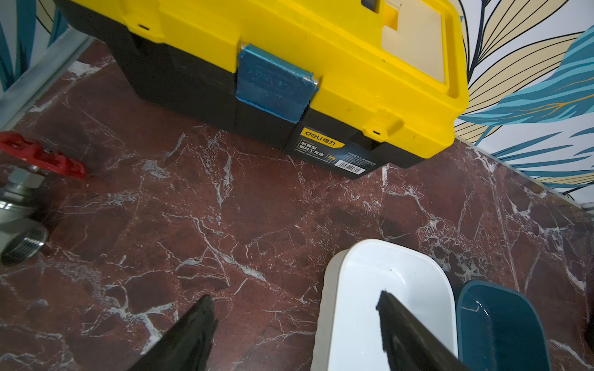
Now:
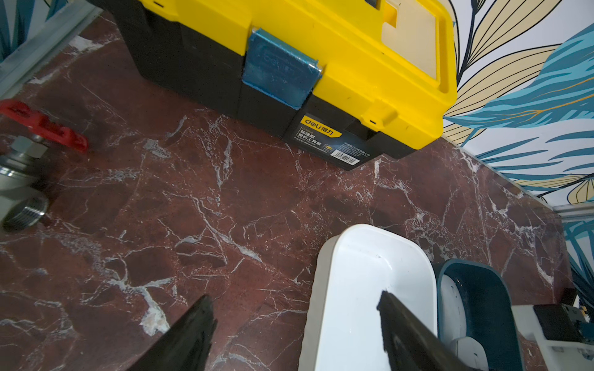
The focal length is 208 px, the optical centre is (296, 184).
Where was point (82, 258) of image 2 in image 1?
[82, 287]
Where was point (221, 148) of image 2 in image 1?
[221, 164]
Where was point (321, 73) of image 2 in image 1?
[317, 86]
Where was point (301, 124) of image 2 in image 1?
[301, 136]
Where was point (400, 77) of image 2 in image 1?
[403, 85]
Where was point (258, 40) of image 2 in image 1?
[248, 57]
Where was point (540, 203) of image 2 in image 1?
[566, 201]
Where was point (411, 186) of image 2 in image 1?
[422, 192]
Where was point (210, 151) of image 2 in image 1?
[210, 168]
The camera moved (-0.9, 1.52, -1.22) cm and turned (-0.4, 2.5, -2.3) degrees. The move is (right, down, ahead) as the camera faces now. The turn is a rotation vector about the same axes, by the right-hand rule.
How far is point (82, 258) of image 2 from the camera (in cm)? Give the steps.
In image 1: (82, 287)
Lens distortion: small, but non-square pixels can throw off triangulation
Depth by eye: about 20.8 cm
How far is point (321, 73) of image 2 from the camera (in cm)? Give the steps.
In image 1: (317, 86)
Lens distortion: small, but non-square pixels can throw off triangulation
Depth by eye: about 18.2 cm
